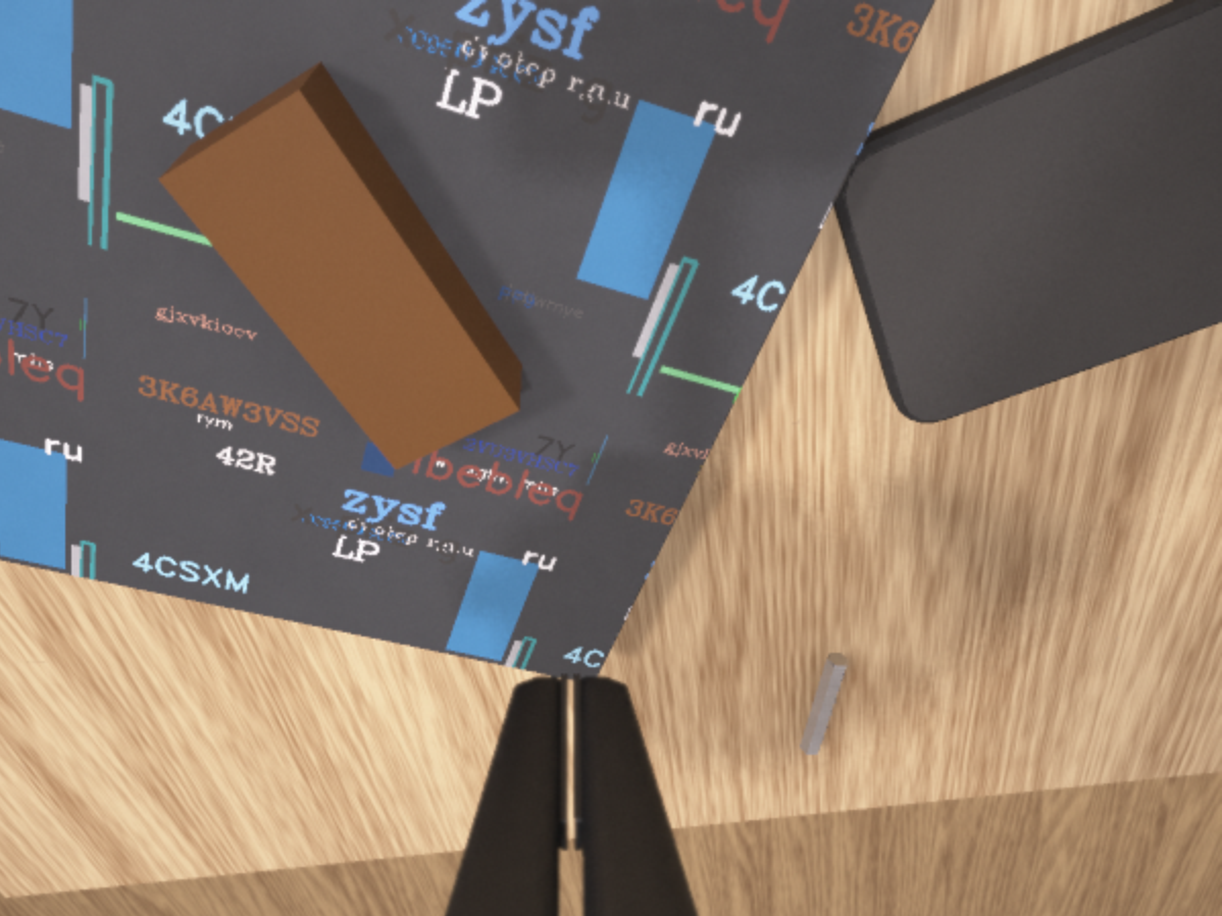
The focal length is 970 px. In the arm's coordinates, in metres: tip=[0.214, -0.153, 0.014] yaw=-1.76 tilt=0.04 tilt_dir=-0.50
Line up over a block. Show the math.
Block: at (349, 268)
Going straight down, the gripper lands at: (564, 335)
Offset right in the image ≈ -0.040 m
Offset up in the image ≈ 0.024 m
Image right, in the arm's axes = (cos(yaw), sin(yaw)) = (cos(-1.76), sin(-1.76)) = (-0.188, -0.982)
Image up, in the arm's axes = (-sin(yaw), cos(yaw)) = (0.982, -0.188)
Move = offset right · image right + offset up · image up = -0.040 · (-0.188, -0.982) + 0.024 · (0.982, -0.188) = (0.031, 0.035) m
Target = tip + move = (0.214, -0.153) + (0.031, 0.035) = (0.245, -0.118) m
Length of the move = √(0.031² + 0.035²) = 0.047 m
Lined up before the move (within 0.02 m)? 0.047 ≥ 0.02, so no
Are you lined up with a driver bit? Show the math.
Driver bit: at (823, 702)
Going straight down, the gripper lands at: (564, 335)
Offset right in the image ≈ 0.083 m
Offset up in the image ≈ -0.142 m
Image right, in the arm's axes = (cos(yaw), sin(yaw)) = (cos(-1.76), sin(-1.76)) = (-0.188, -0.982)
Image up, in the arm's axes = (-sin(yaw), cos(yaw)) = (0.982, -0.188)
Move = offset right · image right + offset up · image up = 0.083 · (-0.188, -0.982) + (-0.142) · (0.982, -0.188) = (-0.155, -0.055) m
Target = tip + move = (0.214, -0.153) + (-0.155, -0.055) = (0.059, -0.208) m
Length of the move = √((-0.155)² + (-0.055)²) = 0.164 m
Lined up (within 0.02 m)? 0.164 ≥ 0.02, so no
